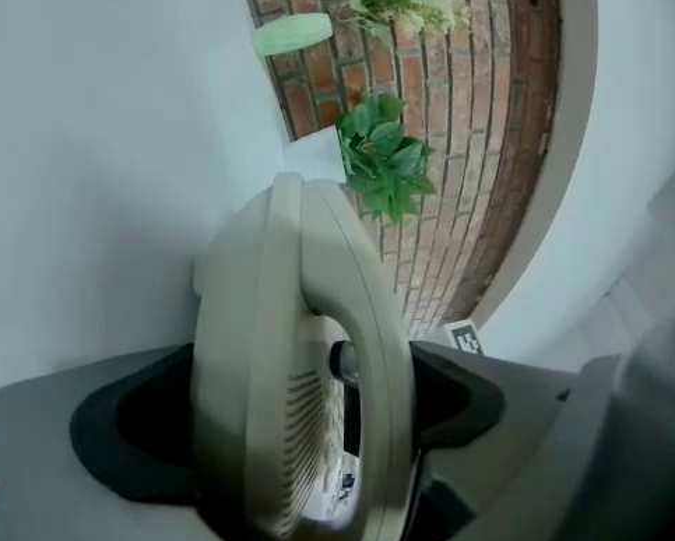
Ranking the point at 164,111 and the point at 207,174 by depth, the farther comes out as the point at 207,174.
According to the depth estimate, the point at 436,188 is 53.2 cm from the camera.
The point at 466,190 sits 54.4 cm from the camera.
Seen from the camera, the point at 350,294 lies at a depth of 8.3 cm.
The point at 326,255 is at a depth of 8.8 cm.
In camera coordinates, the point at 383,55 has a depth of 28.5 cm.
